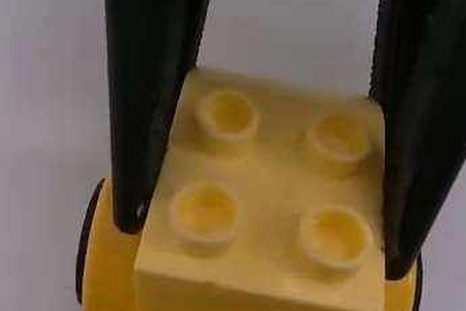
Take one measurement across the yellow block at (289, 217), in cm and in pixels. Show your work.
Actual size ≈ 3.3 cm
Edges: (154, 192), (381, 234)
Apparent size = √((381 − 154)² + (234 − 192)²) = 231 px
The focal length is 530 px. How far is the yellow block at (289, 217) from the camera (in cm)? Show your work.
Distance = focal length × actual size / apparent size = 530 × 3.3 / 231 = 7.6 cm
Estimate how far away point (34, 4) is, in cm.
16.7
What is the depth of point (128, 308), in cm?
9.2
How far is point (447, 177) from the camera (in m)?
0.069
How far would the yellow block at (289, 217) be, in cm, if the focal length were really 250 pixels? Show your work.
Distance = focal length × actual size / apparent size = 250 × 3.3 / 231 = 3.6 cm
